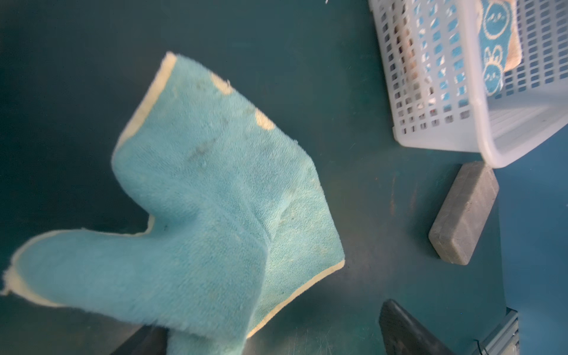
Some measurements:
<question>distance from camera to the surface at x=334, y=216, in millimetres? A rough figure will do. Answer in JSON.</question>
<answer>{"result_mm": 230}</answer>
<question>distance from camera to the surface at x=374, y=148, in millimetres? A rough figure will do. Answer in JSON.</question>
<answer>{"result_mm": 255}</answer>
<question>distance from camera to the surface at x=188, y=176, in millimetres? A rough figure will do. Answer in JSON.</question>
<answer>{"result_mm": 132}</answer>
